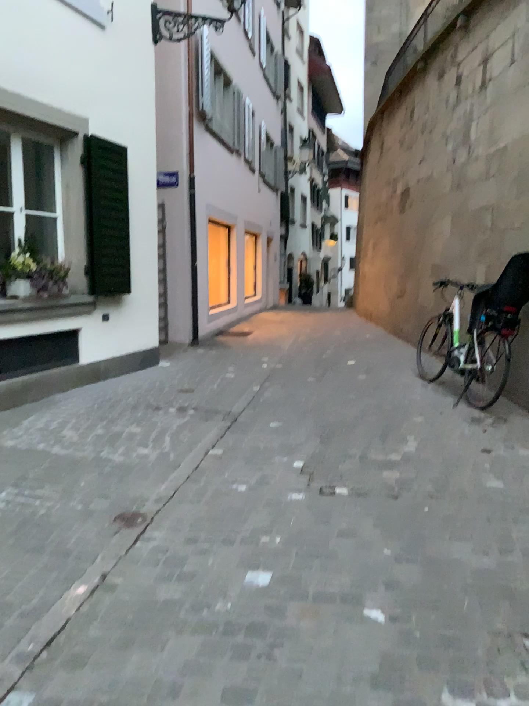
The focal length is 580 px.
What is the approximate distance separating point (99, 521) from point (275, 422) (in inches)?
83.5

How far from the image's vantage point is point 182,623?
84.6 inches

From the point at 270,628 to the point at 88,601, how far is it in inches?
29.3

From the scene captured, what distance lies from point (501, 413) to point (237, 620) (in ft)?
11.4

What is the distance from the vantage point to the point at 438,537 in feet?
9.13

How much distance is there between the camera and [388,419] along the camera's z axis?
4891mm

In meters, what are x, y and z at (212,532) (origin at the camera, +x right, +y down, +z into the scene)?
(-0.25, 0.92, 2.89)

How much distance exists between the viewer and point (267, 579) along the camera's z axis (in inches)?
95.9

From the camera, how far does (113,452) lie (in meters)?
4.02

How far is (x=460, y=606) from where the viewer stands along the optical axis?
2213mm

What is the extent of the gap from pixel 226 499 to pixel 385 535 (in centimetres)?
93

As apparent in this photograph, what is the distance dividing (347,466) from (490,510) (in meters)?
0.98

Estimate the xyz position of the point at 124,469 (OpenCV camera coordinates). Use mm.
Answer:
(-889, 787, 3725)

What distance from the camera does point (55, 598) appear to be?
7.61 ft

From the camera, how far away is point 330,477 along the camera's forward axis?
142 inches

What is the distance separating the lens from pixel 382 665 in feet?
6.25

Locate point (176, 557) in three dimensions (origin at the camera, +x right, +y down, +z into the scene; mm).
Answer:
(-395, 959, 2648)
